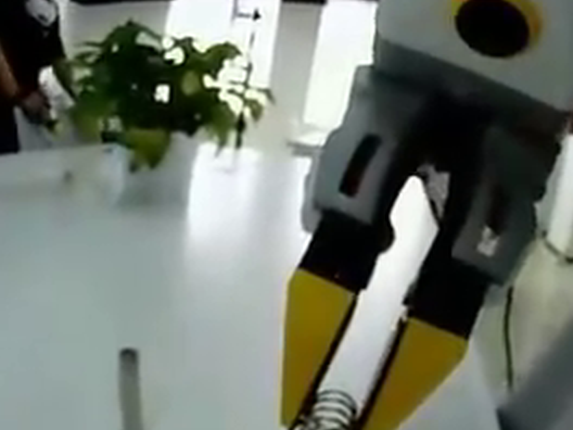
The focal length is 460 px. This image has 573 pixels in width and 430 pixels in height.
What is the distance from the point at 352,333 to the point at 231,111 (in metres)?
0.57

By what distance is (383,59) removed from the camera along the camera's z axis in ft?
0.52

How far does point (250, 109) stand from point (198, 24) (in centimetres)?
469.0

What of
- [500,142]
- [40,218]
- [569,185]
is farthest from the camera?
[569,185]

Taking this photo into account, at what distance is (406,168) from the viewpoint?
0.517 ft

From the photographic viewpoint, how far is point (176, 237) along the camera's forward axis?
62.4 centimetres

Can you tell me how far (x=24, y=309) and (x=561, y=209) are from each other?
4845 mm

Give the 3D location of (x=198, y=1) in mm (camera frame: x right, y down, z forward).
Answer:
(-1080, -2557, 5011)

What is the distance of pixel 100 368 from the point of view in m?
0.29

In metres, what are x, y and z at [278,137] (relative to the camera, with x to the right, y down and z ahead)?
(-0.086, -0.811, 4.791)

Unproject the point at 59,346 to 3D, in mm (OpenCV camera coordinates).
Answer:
(-173, 95, 307)

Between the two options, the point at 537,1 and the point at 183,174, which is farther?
the point at 183,174

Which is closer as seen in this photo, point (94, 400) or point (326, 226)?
point (326, 226)

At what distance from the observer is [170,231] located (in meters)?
0.65

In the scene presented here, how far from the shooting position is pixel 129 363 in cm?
21.2

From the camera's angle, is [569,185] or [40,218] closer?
[40,218]

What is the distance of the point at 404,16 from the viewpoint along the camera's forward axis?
0.439 feet

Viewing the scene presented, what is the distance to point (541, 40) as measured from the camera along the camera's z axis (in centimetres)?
11.5

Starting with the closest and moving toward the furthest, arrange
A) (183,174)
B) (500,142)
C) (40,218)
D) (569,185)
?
(500,142), (40,218), (183,174), (569,185)

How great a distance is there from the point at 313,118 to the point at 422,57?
4705 mm

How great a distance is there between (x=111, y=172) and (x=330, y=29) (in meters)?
4.16

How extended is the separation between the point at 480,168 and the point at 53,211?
0.69 metres

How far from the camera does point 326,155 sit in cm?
15.4
